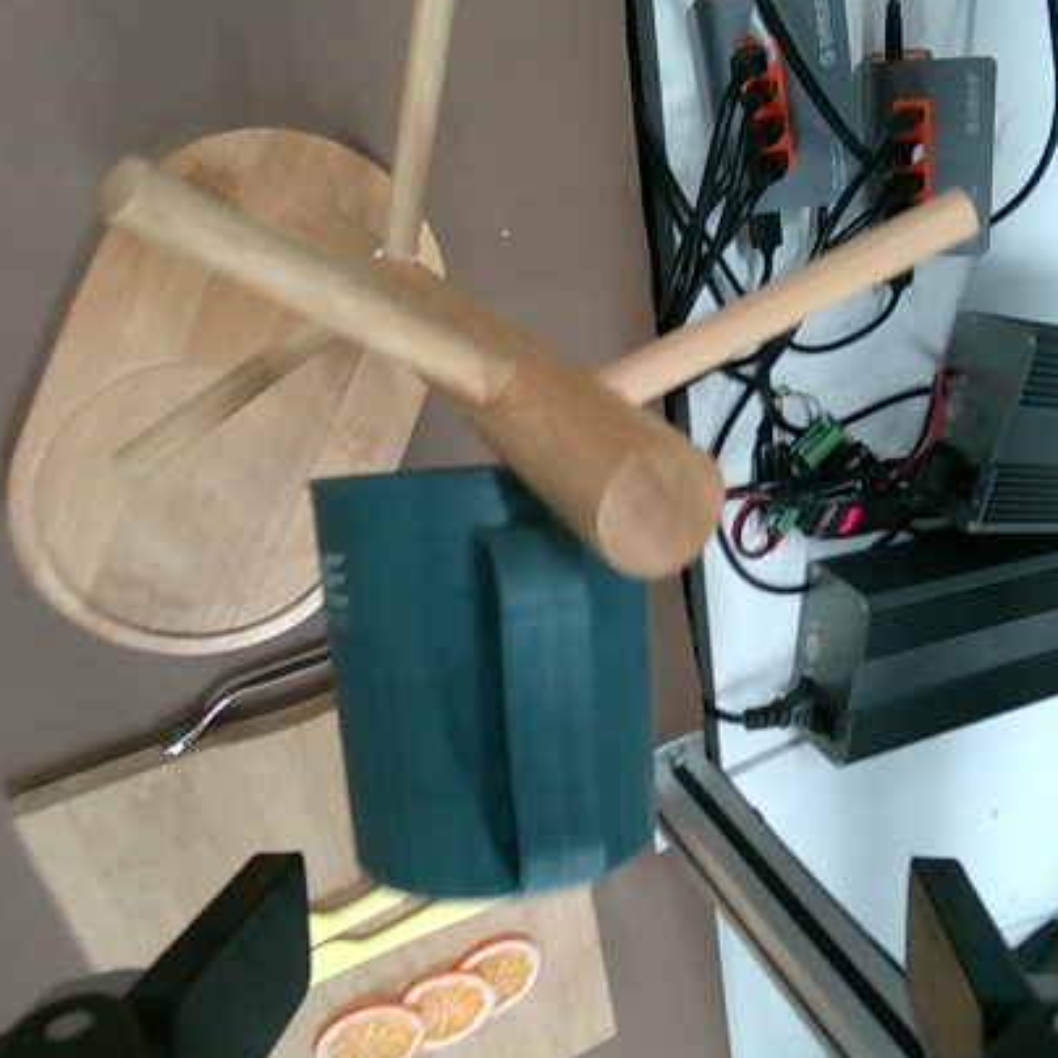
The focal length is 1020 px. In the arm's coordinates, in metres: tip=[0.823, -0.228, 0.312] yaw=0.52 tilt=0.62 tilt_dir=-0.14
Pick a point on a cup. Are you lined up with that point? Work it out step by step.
Cup: pixel (480, 679)
Going straight down, the gripper lands at: (503, 762)
Offset right in the picture ≈ 0.003 m
Offset up in the picture ≈ 0.009 m
Picture right, in the arm's axes = (cos(yaw), sin(yaw)) = (cos(0.52), sin(0.52)) = (0.868, 0.497)
Picture up, in the arm's axes = (-sin(yaw), cos(yaw)) = (-0.497, 0.868)
Move = offset right × picture right + offset up × picture up = 0.003 × (0.868, 0.497) + 0.009 × (-0.497, 0.868) = (-0.002, 0.009) m
New position = tip + move = (0.823, -0.228) + (-0.002, 0.009) = (0.821, -0.219) m
Length of the move = √((-0.002)² + 0.009²) = 0.009 m
Lined up (within 0.02 m)? 0.009 < 0.02, so yes
